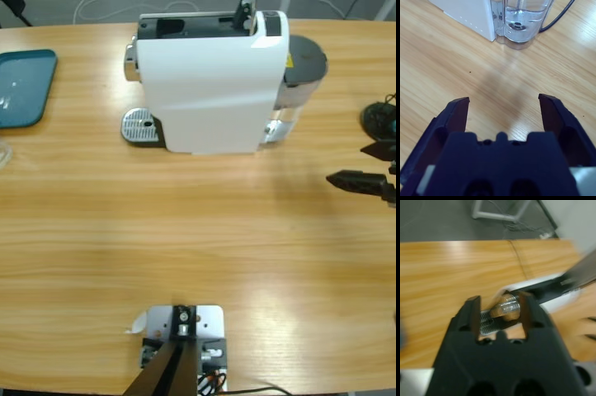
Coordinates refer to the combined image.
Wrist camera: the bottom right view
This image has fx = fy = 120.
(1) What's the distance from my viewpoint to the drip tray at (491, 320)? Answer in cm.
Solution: 41 cm
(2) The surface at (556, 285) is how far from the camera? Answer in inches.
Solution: 12 in
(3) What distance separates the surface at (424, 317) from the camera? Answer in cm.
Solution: 37 cm
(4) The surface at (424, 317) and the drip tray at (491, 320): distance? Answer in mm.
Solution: 207 mm
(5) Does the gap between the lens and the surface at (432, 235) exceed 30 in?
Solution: yes
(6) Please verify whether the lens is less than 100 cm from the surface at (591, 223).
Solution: no
